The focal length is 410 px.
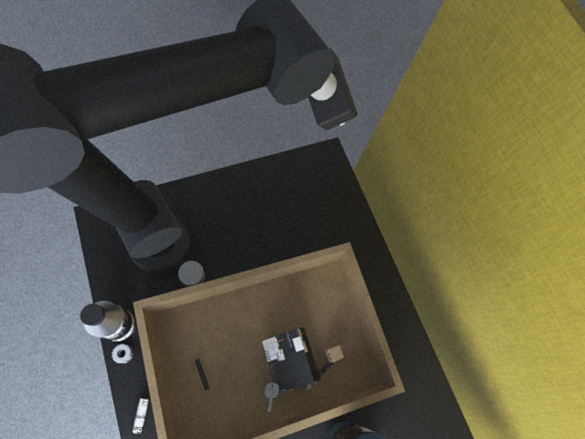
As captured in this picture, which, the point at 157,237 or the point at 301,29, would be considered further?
the point at 157,237

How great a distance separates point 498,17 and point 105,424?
1459 mm

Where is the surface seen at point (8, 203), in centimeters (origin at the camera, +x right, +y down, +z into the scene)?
(-104.3, -5.9, 149.3)

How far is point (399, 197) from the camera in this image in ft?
3.070

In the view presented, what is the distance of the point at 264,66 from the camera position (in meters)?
0.438

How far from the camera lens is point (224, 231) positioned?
0.791 meters

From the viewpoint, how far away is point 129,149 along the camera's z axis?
1623 mm

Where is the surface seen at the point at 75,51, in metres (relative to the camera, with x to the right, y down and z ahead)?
(-0.940, -0.726, 1.758)

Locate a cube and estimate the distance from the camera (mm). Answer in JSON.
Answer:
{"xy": [334, 353], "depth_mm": 696}

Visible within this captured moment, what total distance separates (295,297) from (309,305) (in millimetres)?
29

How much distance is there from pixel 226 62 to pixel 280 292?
1.501 feet

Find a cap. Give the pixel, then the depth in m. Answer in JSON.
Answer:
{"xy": [191, 273], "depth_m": 0.724}

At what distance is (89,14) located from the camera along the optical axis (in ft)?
6.026

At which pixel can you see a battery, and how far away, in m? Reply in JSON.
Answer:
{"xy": [140, 415], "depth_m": 0.652}

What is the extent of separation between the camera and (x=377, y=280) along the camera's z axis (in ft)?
2.594

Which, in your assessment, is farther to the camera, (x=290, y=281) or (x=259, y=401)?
(x=290, y=281)

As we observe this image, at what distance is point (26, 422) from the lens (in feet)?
4.129

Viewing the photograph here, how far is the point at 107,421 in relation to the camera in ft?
4.211

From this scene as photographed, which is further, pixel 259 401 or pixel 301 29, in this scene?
pixel 259 401

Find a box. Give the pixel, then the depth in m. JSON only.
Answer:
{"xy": [291, 359], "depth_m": 0.674}

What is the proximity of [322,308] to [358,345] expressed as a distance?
9.2 cm
